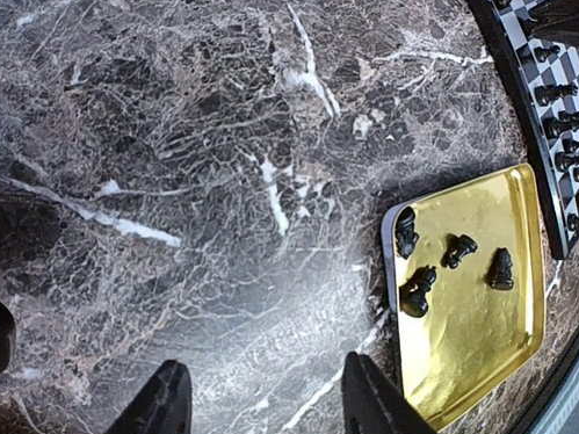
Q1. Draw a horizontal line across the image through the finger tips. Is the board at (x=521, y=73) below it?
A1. no

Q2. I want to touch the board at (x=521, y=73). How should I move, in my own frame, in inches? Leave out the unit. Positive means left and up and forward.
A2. (-9, +2, +9)

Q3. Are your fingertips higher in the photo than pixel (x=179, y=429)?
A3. yes

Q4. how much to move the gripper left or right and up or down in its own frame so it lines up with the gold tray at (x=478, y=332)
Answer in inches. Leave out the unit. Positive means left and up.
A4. (-7, -5)

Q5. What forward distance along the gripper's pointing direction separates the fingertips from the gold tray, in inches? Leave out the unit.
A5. 5

